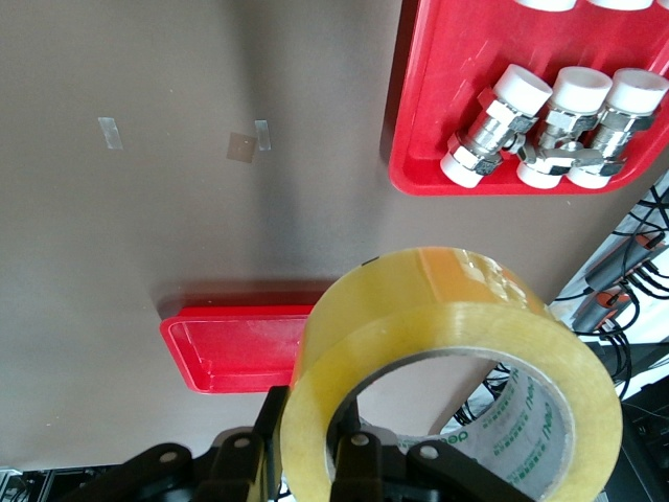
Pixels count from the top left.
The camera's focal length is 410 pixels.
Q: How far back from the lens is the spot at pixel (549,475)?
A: 13.8cm
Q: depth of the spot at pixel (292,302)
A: 57.9cm
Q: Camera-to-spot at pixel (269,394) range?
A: 15.3cm
